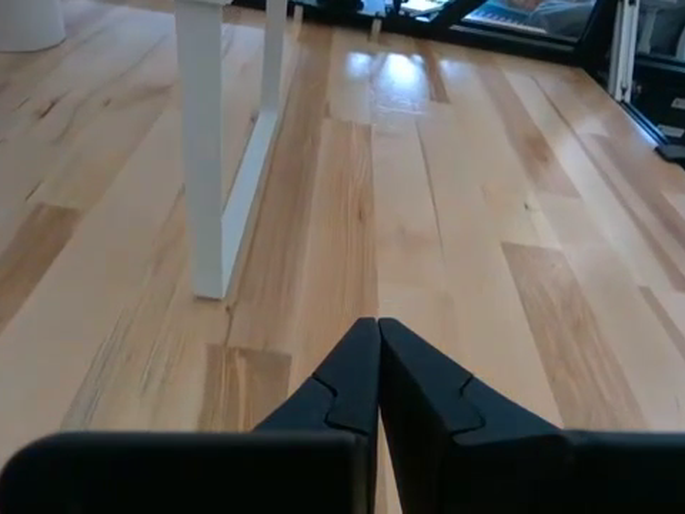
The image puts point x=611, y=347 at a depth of 27 centimetres.
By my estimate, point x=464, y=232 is 33 centimetres from the camera.
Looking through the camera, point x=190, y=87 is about 17 centimetres away.
